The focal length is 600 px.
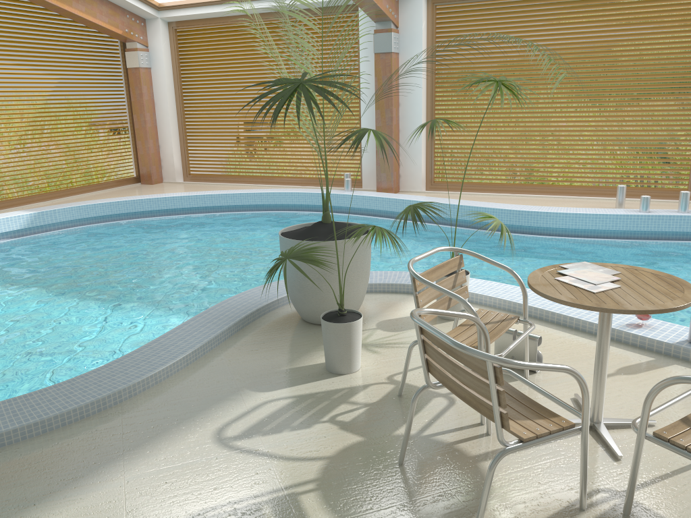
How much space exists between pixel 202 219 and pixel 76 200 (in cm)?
235

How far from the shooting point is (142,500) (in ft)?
8.00

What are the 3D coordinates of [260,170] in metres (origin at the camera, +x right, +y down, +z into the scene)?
(-2.44, -2.53, 17.21)

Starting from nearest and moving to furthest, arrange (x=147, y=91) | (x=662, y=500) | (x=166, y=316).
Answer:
(x=662, y=500)
(x=166, y=316)
(x=147, y=91)

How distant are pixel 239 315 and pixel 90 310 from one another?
78.3 inches

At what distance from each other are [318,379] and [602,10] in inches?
301

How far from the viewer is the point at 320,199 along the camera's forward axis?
31.7 feet

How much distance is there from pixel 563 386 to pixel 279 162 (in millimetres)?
8758

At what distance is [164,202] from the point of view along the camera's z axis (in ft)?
31.9

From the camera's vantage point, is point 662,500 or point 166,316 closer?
point 662,500

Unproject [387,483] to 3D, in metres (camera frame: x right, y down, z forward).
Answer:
(0.17, 0.94, 2.50)

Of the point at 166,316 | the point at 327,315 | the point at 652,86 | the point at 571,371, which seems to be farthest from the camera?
the point at 652,86

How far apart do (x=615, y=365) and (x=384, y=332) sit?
1444mm

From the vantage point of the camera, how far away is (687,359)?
3529mm

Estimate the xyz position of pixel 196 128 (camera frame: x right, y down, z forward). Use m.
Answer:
(-2.97, -2.59, 11.87)

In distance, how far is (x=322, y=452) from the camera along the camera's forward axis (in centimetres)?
273

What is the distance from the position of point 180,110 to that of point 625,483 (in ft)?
35.6

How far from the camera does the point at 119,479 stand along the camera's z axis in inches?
101

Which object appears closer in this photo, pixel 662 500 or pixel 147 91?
pixel 662 500

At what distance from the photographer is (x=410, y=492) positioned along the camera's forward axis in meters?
2.44

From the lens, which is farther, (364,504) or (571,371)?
(364,504)

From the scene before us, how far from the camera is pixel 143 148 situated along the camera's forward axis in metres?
11.6

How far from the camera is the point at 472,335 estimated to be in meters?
3.08
